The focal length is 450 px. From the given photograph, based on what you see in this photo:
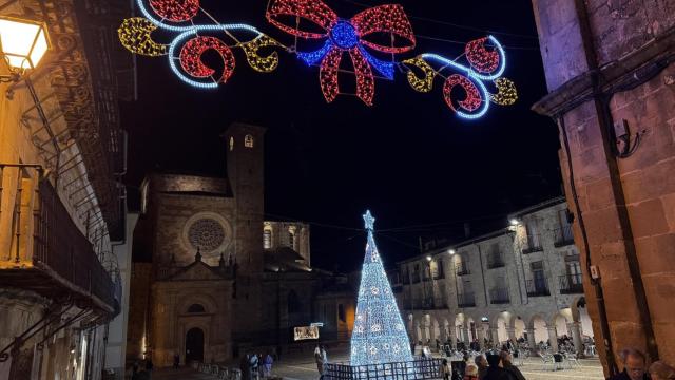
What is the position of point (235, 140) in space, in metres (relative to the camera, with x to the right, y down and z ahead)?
(-10.15, -4.89, 45.09)

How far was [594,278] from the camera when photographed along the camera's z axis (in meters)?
6.49

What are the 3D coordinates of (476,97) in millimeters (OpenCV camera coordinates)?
(2822, -1878, 9203)

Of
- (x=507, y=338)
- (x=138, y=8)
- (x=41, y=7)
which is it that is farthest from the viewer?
(x=507, y=338)

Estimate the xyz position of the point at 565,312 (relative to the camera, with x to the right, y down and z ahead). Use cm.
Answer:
(1324, 713, 2623)

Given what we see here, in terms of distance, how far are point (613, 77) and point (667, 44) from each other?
33.2 inches

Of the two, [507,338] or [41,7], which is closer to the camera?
[41,7]

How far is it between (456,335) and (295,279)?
16.1 metres

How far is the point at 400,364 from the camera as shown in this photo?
16828mm

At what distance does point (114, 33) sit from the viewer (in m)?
7.97

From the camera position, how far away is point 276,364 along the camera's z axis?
3144cm

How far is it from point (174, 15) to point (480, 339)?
1273 inches

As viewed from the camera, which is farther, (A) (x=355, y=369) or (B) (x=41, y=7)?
(A) (x=355, y=369)

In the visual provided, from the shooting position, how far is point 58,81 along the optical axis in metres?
6.14

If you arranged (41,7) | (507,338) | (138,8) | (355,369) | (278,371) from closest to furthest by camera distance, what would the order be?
(41,7), (138,8), (355,369), (278,371), (507,338)

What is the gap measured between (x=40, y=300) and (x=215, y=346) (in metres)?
32.4

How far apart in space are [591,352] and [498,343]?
758cm

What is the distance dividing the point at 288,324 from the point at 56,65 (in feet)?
131

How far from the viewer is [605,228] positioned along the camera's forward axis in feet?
20.7

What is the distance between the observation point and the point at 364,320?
17078 mm

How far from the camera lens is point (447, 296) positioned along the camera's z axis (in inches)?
1485

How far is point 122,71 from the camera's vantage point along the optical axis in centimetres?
1020

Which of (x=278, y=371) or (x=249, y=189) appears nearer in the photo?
(x=278, y=371)
